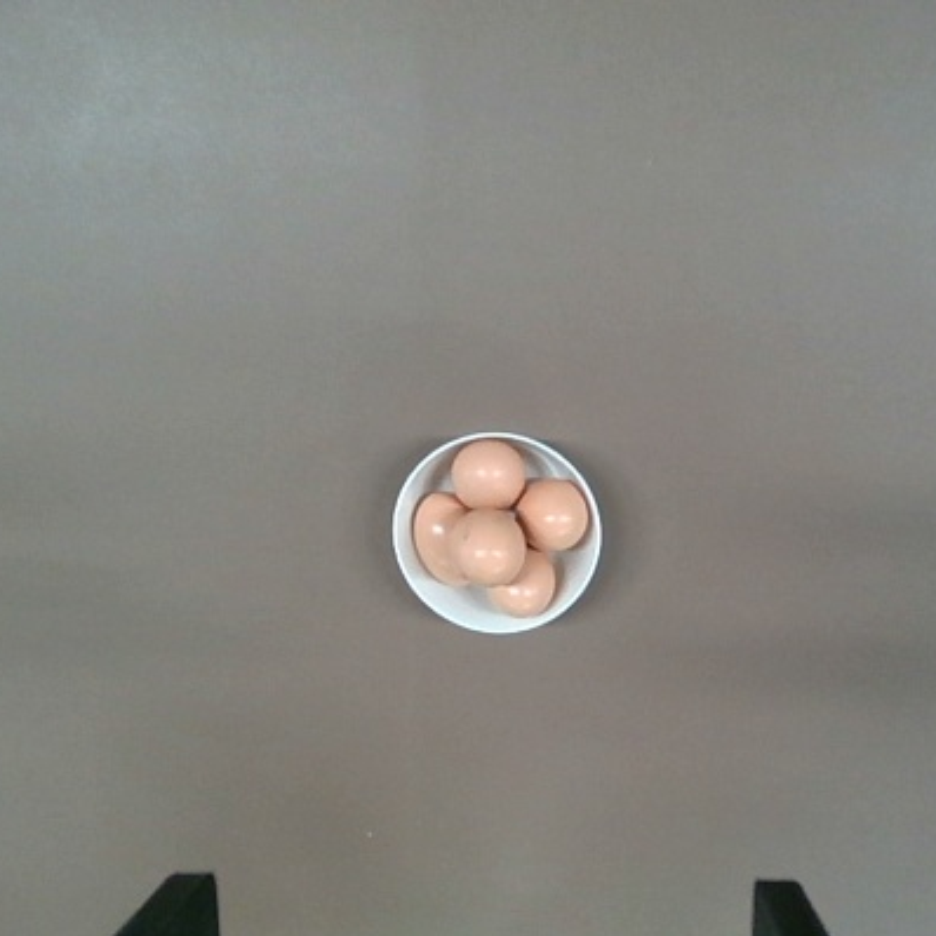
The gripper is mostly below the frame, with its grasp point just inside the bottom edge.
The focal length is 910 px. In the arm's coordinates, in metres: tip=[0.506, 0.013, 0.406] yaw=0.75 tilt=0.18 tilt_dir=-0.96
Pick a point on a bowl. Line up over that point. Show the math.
Bowl: pixel (466, 610)
Where the gripper would land: (544, 482)
Error right in the image ~ -0.047 m
Error up in the image ~ -0.078 m
Image right, in the arm's axes = (cos(yaw), sin(yaw)) = (cos(0.75), sin(0.75)) = (0.732, 0.682)
Image up, in the arm's axes = (-sin(yaw), cos(yaw)) = (-0.682, 0.732)
Move = error right * image right + error up * image up = -0.047 * (0.732, 0.682) + (-0.078) * (-0.682, 0.732) = (0.019, -0.089) m
Goal = tip + move = (0.506, 0.013) + (0.019, -0.089) = (0.525, -0.076) m
Distance to move = sqrt(0.019**2 + (-0.089)**2) = 0.091 m
Lined up to begin with (within 0.02 m)? 0.091 >= 0.02, so no
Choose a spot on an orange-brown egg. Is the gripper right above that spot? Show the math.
Orange-brown egg: pixel (556, 516)
Where the gripper would land: (544, 482)
Error right in the image ~ 0.007 m
Error up in the image ~ -0.016 m
Image right, in the arm's axes = (cos(yaw), sin(yaw)) = (cos(0.75), sin(0.75)) = (0.732, 0.682)
Image up, in the arm's axes = (-sin(yaw), cos(yaw)) = (-0.682, 0.732)
Move = error right * image right + error up * image up = 0.007 * (0.732, 0.682) + (-0.016) * (-0.682, 0.732) = (0.016, -0.007) m
Goal = tip + move = (0.506, 0.013) + (0.016, -0.007) = (0.522, 0.006) m
Distance to move = sqrt(0.016**2 + (-0.007)**2) = 0.017 m
Lined up (within 0.02 m)? 0.017 < 0.02, so yes
